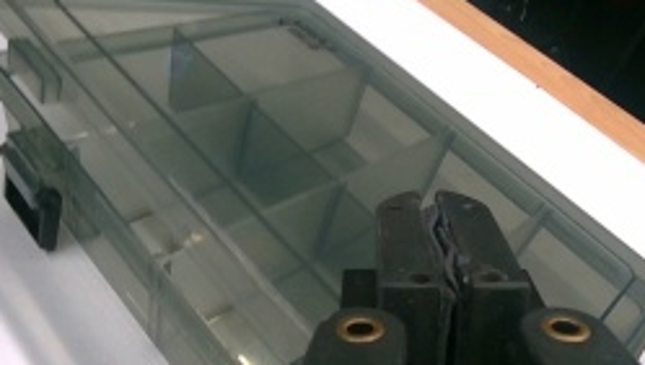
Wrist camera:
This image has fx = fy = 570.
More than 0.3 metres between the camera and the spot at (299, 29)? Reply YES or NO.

NO.

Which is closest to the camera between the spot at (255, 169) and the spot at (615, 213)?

spot at (255, 169)

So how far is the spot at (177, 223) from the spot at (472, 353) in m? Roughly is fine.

0.10

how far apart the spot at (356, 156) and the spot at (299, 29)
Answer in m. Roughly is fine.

0.06

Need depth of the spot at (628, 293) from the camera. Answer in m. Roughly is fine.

0.17

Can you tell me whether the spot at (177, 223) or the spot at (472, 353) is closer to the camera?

spot at (472, 353)

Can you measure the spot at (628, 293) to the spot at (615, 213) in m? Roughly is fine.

0.12

